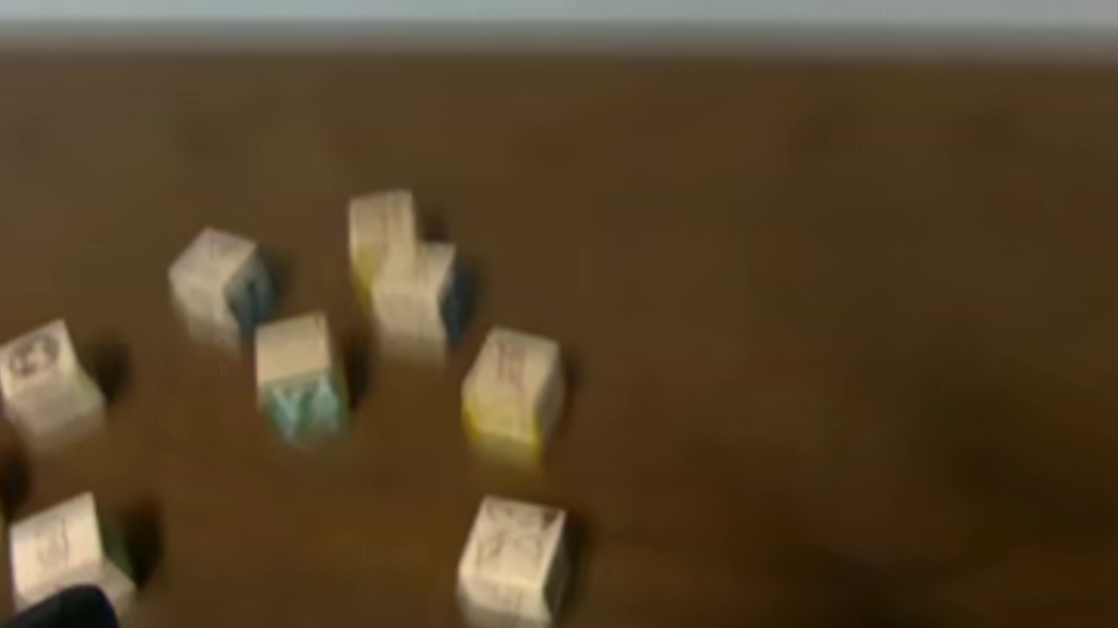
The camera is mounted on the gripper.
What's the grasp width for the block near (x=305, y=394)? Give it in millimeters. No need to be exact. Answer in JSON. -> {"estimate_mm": 32}
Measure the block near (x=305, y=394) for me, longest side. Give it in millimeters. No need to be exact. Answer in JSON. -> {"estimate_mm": 49}
